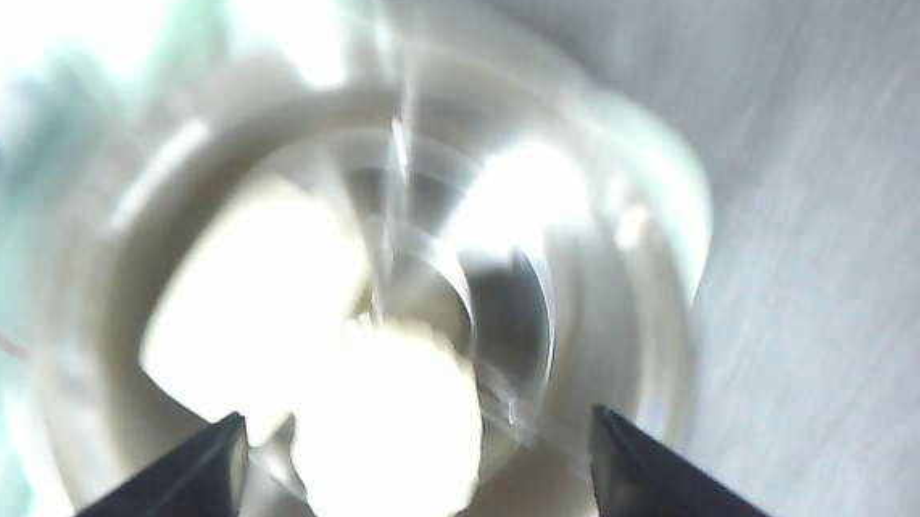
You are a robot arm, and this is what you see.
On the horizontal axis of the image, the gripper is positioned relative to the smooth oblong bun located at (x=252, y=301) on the right.
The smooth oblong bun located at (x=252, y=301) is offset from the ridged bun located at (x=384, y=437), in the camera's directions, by 1.3 inches to the left, 1.4 inches up and 0.5 inches back.
